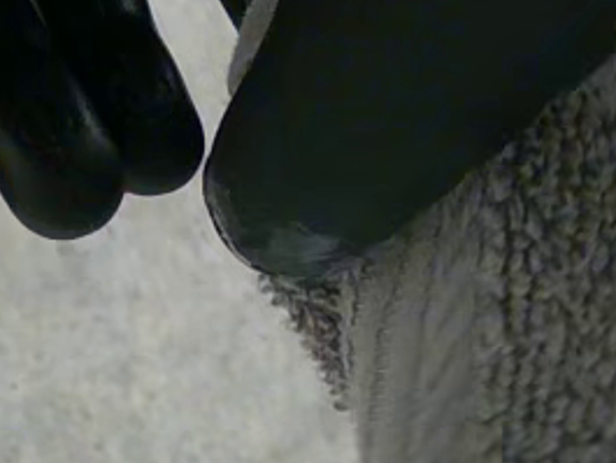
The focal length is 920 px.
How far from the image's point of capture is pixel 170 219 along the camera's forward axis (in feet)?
2.711

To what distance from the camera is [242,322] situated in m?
0.854

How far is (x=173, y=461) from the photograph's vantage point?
30.68 inches

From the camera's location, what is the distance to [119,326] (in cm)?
77.2

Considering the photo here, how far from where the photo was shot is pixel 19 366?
2.323 ft
